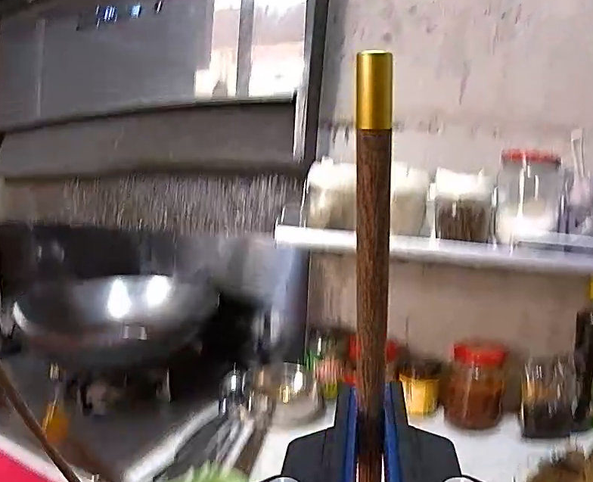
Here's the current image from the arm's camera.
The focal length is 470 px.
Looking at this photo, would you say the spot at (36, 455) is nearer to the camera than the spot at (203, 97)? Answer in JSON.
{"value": true}
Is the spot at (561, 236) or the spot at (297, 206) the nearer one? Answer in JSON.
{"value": "spot at (561, 236)"}
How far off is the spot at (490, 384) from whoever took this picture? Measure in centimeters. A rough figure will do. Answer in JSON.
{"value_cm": 62}
